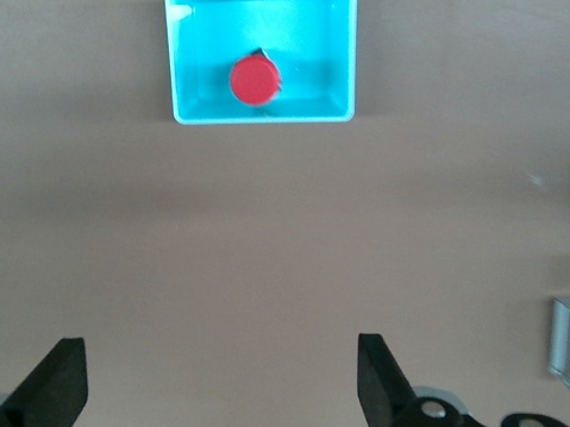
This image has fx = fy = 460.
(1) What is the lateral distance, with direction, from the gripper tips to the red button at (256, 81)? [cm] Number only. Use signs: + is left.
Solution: -1.2
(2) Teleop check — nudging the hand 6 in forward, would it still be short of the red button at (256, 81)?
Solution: Yes
